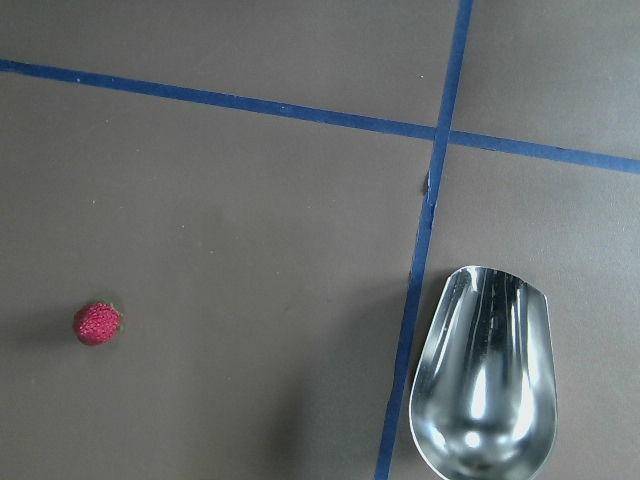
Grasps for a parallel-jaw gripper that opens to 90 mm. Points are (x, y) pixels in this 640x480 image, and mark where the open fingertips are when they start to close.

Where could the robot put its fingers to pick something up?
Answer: [[92, 290], [112, 354]]

